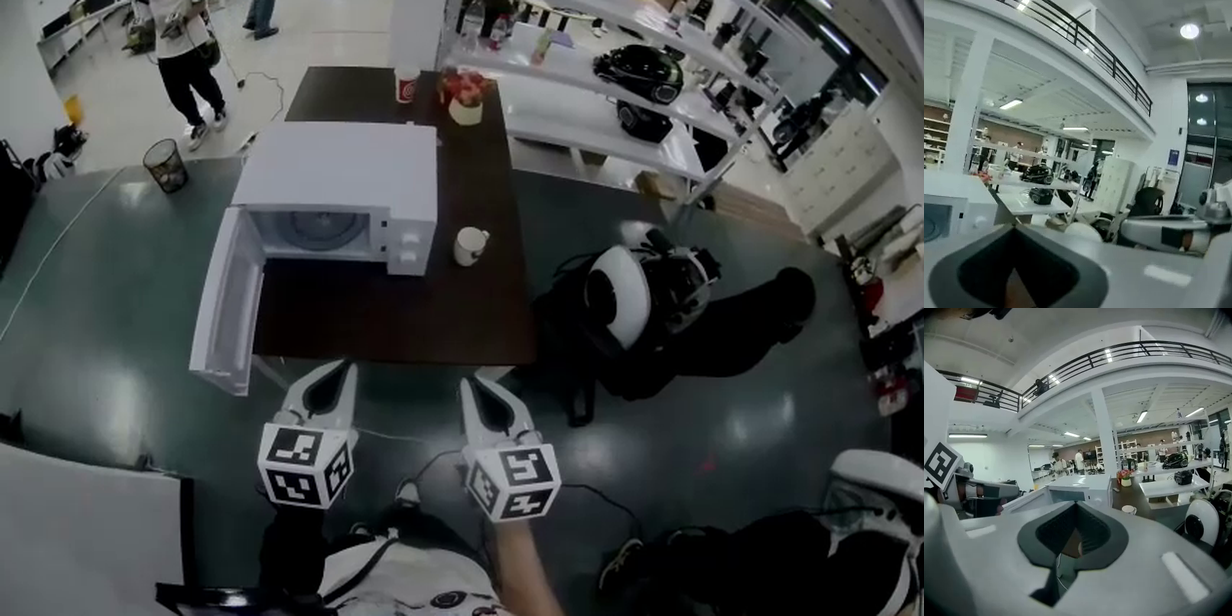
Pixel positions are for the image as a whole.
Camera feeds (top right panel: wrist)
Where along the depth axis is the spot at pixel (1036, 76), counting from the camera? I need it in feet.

8.0ft

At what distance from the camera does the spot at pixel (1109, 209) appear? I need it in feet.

16.1ft

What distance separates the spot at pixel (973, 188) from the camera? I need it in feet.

1.4ft

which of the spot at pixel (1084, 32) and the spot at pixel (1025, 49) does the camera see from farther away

the spot at pixel (1084, 32)

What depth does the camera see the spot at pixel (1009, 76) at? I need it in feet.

7.9ft

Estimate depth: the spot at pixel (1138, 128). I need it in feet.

12.7ft

